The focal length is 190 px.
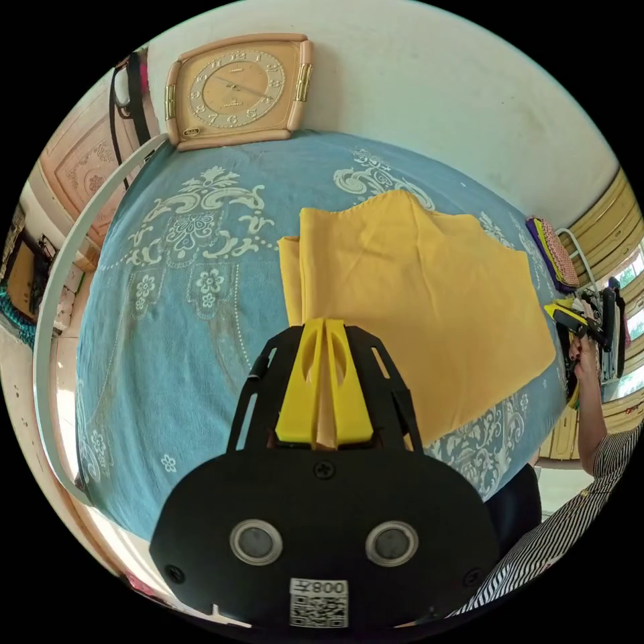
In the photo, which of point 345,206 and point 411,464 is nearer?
point 411,464

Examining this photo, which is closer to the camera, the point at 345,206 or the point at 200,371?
the point at 200,371

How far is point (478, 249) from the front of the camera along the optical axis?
32.5cm

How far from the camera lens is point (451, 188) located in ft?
1.433

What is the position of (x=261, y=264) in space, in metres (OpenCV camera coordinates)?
(-0.090, -0.090, 0.252)

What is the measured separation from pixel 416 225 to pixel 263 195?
0.290 m

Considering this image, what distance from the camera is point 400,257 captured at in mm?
274

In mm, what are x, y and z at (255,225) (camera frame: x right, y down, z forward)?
(-112, -167, 272)

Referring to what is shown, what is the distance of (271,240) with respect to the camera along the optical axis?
26.7 cm

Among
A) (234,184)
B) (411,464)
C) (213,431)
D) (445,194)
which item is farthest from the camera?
(445,194)

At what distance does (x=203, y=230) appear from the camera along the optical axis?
10.08 inches

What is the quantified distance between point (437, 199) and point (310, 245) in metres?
0.430

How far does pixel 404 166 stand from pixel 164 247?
657mm

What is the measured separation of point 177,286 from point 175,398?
15.6cm

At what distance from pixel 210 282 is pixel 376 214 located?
0.951ft

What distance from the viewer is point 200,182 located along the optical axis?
287mm

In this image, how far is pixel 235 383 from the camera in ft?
0.663

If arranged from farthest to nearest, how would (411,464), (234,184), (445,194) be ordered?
(445,194) > (234,184) > (411,464)

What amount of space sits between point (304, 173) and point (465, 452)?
61.7 centimetres

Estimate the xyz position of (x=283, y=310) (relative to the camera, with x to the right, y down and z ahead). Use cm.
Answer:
(-5.2, -2.2, 23.8)

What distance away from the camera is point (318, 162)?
35.4cm

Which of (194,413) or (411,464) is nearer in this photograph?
(411,464)

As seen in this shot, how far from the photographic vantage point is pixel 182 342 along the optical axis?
204 millimetres
